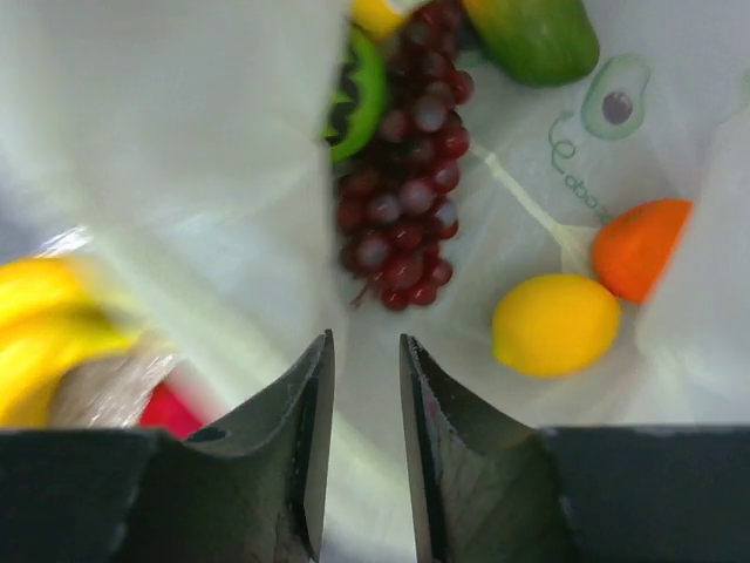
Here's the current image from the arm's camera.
Which direction, right or left as seen in the image, should the lemon located at <554, 323> be nudged to get it farther from the striped melon located at <358, 101>?
right
Suppose a straight sweep across the picture passes the striped melon located at <358, 101> and then the orange located at <639, 248>. Does it end on the left or right side?
right
Looking through the back of a transparency of this image, is the orange located at <639, 248> on the left or right of the grapes located at <404, 175>?
left
Which vertical line of a 3x3 composition grid lies farther from the mango located at <534, 35>: right or left?
left
Zoomed in at the top of this image and scrolling down, which of the lemon located at <554, 323> or the striped melon located at <358, 101> comes into view first?
the striped melon
